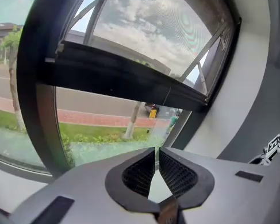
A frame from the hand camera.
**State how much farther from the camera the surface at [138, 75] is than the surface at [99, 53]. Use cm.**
6.7

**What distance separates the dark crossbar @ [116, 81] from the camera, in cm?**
27.6

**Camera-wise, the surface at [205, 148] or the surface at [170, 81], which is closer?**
surface at [170, 81]

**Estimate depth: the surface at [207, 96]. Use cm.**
50.3

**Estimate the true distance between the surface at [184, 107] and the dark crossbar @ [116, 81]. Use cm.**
40.0

